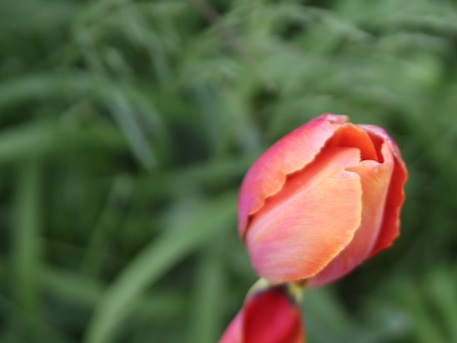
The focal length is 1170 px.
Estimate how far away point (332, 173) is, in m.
0.363
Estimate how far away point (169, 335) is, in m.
0.553
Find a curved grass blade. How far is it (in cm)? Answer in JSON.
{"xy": [149, 274], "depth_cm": 50.7}
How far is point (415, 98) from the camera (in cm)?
57.1
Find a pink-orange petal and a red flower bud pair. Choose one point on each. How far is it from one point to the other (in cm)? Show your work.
Pink-orange petal: at (369, 218), depth ≈ 36.8 cm
Red flower bud pair: at (303, 239), depth ≈ 36.7 cm
Difference in the image plane ≈ 2.2 cm
Depth difference = 36.8 - 36.7 = 0.1 cm
Distance = √(difference in the image plane² + depth difference²) = √(2.2² + 0.1²) = 2.2 cm
